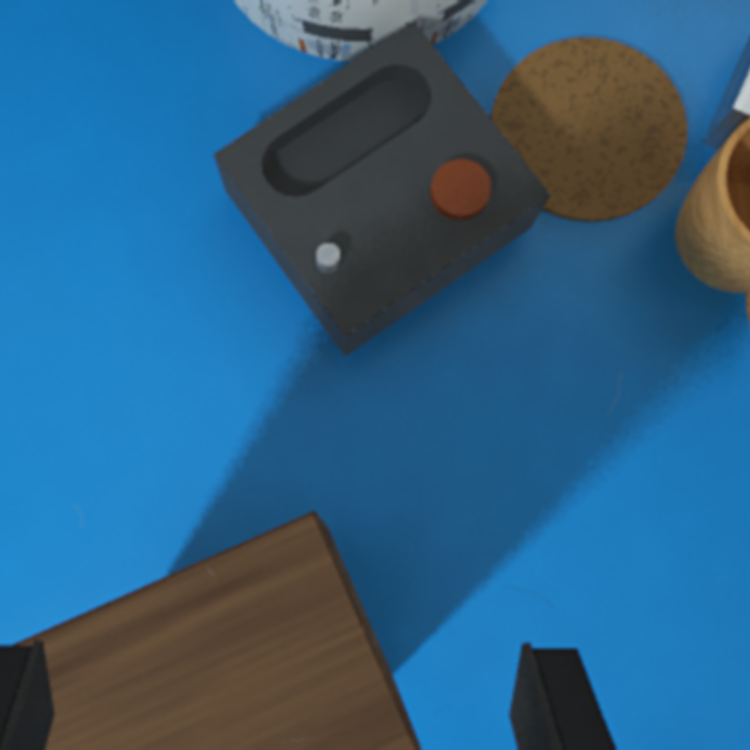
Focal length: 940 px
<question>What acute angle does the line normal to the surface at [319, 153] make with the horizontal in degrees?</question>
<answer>90 degrees</answer>
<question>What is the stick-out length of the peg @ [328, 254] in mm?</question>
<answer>11 mm</answer>
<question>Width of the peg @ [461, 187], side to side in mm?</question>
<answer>26 mm</answer>
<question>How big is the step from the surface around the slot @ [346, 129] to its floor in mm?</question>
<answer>14 mm</answer>
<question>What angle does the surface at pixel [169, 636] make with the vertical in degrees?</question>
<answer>90 degrees</answer>
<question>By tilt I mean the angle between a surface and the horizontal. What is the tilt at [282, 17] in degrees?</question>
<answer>87 degrees</answer>
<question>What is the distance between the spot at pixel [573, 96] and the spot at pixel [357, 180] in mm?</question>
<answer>133 mm</answer>
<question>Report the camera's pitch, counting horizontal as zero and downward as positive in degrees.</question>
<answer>80 degrees</answer>
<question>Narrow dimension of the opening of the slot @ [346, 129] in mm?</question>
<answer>32 mm</answer>
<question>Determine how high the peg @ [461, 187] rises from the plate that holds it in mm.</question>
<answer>6 mm</answer>
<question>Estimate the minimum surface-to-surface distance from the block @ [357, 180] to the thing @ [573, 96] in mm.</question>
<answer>6 mm</answer>
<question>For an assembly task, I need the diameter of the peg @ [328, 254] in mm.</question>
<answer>10 mm</answer>
